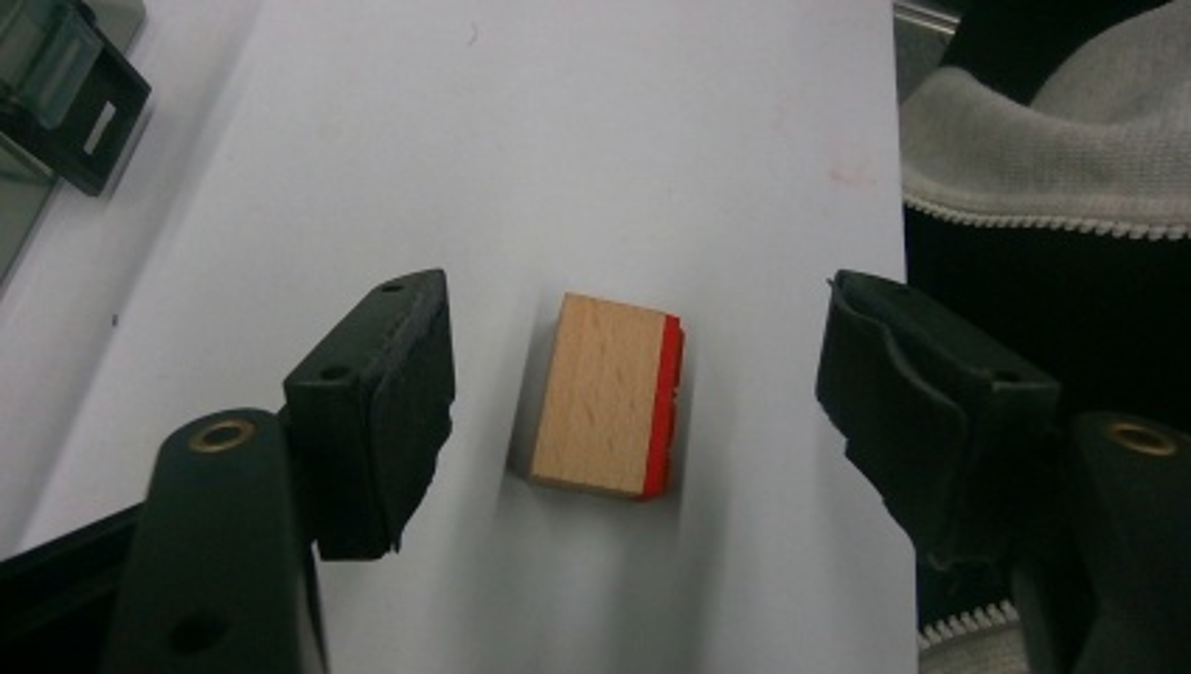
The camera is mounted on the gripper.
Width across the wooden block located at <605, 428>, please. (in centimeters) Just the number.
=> 2.3
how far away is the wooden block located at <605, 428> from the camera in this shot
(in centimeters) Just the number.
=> 11.1
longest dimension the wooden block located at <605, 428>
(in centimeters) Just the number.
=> 3.5
